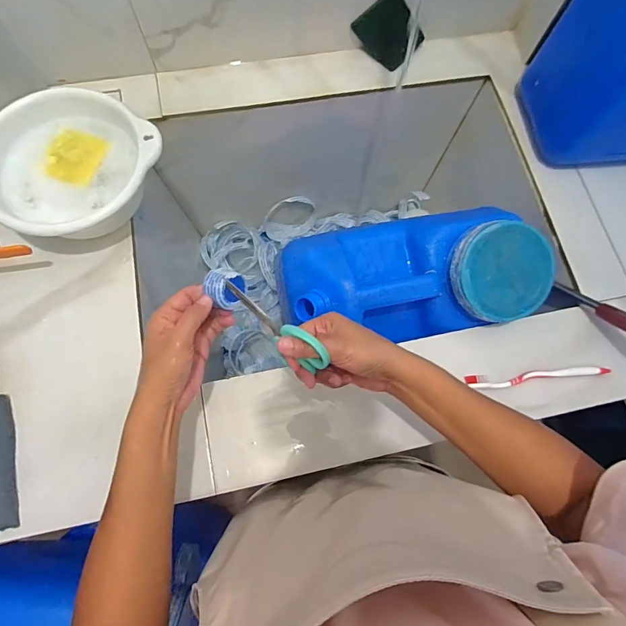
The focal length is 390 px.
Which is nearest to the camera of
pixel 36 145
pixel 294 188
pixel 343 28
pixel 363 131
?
pixel 36 145

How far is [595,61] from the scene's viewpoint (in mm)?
493

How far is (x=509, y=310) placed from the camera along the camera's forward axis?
47.9 cm

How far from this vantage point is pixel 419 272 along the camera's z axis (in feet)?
1.698

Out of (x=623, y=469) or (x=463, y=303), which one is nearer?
(x=623, y=469)

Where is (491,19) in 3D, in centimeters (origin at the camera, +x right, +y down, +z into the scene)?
(28.8, -47.4, 63.7)

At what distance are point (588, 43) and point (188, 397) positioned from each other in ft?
2.087

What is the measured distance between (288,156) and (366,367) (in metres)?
0.570

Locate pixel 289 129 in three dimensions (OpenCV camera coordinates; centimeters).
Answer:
(-4.4, -34.2, 73.2)

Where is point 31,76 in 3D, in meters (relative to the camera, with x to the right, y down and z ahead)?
(-0.376, -0.316, 0.526)

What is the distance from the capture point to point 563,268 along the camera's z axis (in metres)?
0.566

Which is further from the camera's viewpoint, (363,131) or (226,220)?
(226,220)

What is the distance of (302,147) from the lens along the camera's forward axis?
2.519 ft

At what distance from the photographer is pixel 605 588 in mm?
210

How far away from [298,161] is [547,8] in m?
0.456

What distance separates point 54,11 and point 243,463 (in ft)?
2.070

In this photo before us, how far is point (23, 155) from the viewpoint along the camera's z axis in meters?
0.514

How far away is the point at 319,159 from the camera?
79.9 cm

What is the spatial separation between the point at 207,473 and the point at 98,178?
0.399m

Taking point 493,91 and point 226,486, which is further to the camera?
point 493,91

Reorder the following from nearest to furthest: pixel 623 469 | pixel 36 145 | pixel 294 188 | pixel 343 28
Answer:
1. pixel 623 469
2. pixel 36 145
3. pixel 343 28
4. pixel 294 188

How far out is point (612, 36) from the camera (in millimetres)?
467

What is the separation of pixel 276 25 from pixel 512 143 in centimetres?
40.3
